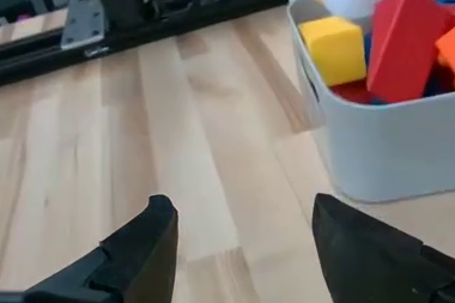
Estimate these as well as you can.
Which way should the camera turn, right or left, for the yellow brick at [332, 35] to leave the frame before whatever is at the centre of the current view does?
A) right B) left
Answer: B
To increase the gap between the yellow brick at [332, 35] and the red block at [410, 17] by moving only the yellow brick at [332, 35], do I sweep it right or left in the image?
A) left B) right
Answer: A
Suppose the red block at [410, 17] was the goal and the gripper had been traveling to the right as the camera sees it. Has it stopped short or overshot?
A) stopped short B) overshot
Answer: A
